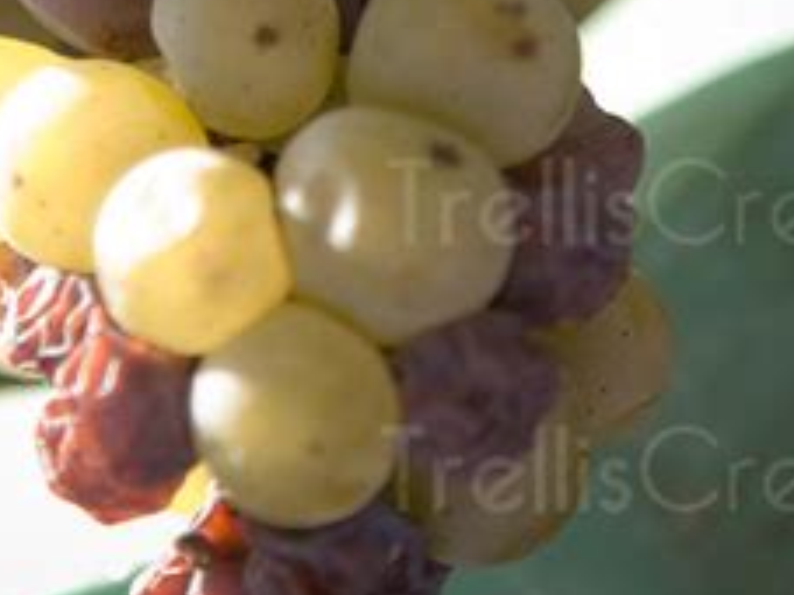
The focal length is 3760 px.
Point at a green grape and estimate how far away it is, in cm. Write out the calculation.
Location: (393, 218)
Endpoints: (285, 148), (494, 292)
Size in pixels = √((494 − 285)² + (292 − 148)²) = 254 px
Actual size ≈ 1.6 cm
Depth = focal length × actual size / size in pixels = 3760 × 1.6 / 254 = 23.7 cm
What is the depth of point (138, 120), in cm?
24.1
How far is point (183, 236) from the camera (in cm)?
23.2
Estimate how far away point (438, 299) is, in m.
0.234
